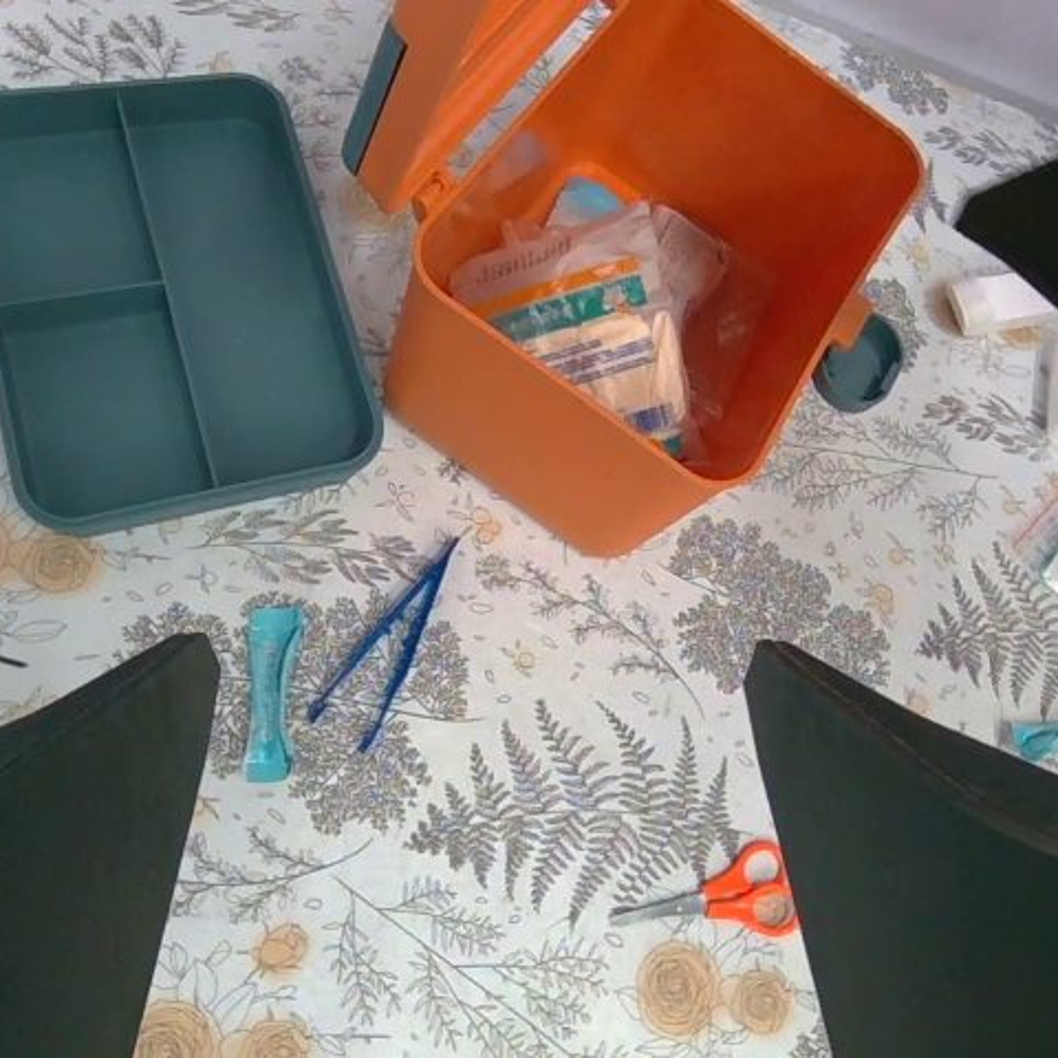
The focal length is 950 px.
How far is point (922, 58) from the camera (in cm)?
63.6
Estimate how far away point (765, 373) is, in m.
0.435
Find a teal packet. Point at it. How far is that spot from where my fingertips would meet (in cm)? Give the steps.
Where the fingertips would meet: at (484, 660), depth ≈ 14.9 cm
Teal packet: at (276, 627), depth ≈ 41.7 cm
Ahead = object depth - fingertip depth = 41.7 - 14.9 = 26.8 cm
Right of the fingertips ≈ -9.5 cm
Down from the fingertips ≈ 2.0 cm
Total distance = √(ahead² + right² + down²) = √(26.8² + (-9.5)² + 2.0²) = 28.5 cm
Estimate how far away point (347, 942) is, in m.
0.390
